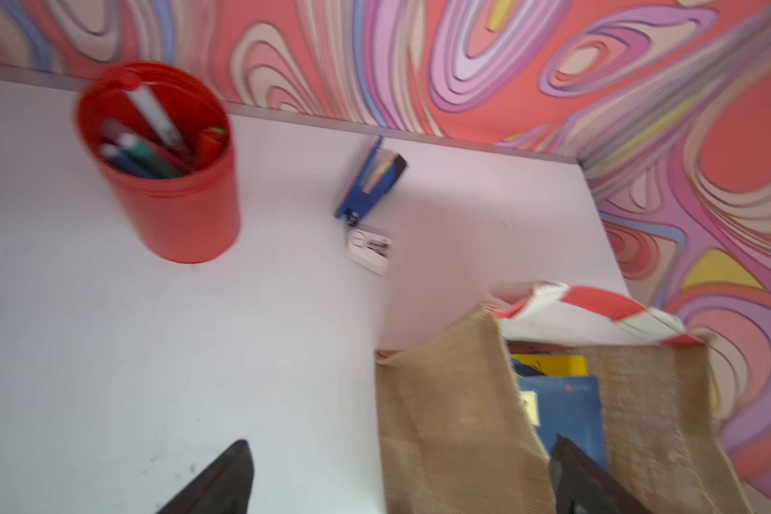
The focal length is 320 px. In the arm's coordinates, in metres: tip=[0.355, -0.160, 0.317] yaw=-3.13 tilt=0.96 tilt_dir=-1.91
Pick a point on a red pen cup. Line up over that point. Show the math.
Red pen cup: at (163, 197)
Where the gripper would land: (278, 435)
Error right in the picture ≈ -0.124 m
Error up in the picture ≈ 0.161 m
Picture right, in the arm's axes = (cos(yaw), sin(yaw)) = (cos(-3.13), sin(-3.13)) = (-1.000, -0.012)
Picture up, in the arm's axes = (-sin(yaw), cos(yaw)) = (0.012, -1.000)
Move = error right * picture right + error up * picture up = -0.124 * (-1.000, -0.012) + 0.161 * (0.012, -1.000) = (0.126, -0.160) m
Goal = tip + move = (0.355, -0.160) + (0.126, -0.160) = (0.481, -0.320) m
Length of the move = sqrt(0.126^2 + (-0.160)^2) = 0.204 m
Lined up to begin with (within 0.02 m)? 0.204 >= 0.02, so no
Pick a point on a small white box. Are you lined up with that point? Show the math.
Small white box: at (370, 249)
Where the gripper would land: (278, 435)
Error right in the picture ≈ 0.085 m
Error up in the picture ≈ 0.217 m
Picture right, in the arm's axes = (cos(yaw), sin(yaw)) = (cos(-3.13), sin(-3.13)) = (-1.000, -0.012)
Picture up, in the arm's axes = (-sin(yaw), cos(yaw)) = (0.012, -1.000)
Move = error right * picture right + error up * picture up = 0.085 * (-1.000, -0.012) + 0.217 * (0.012, -1.000) = (-0.082, -0.218) m
Goal = tip + move = (0.355, -0.160) + (-0.082, -0.218) = (0.273, -0.378) m
Length of the move = sqrt((-0.082)^2 + (-0.218)^2) = 0.233 m
Lined up (within 0.02 m)? 0.233 >= 0.02, so no
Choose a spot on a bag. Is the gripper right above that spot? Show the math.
Bag: at (459, 433)
Where the gripper would land: (278, 435)
Error right in the picture ≈ 0.124 m
Error up in the picture ≈ 0.003 m
Picture right, in the arm's axes = (cos(yaw), sin(yaw)) = (cos(-3.13), sin(-3.13)) = (-1.000, -0.012)
Picture up, in the arm's axes = (-sin(yaw), cos(yaw)) = (0.012, -1.000)
Move = error right * picture right + error up * picture up = 0.124 * (-1.000, -0.012) + 0.003 * (0.012, -1.000) = (-0.124, -0.004) m
Goal = tip + move = (0.355, -0.160) + (-0.124, -0.004) = (0.231, -0.164) m
Length of the move = sqrt((-0.124)^2 + (-0.004)^2) = 0.124 m
Lined up (within 0.02 m)? 0.124 >= 0.02, so no
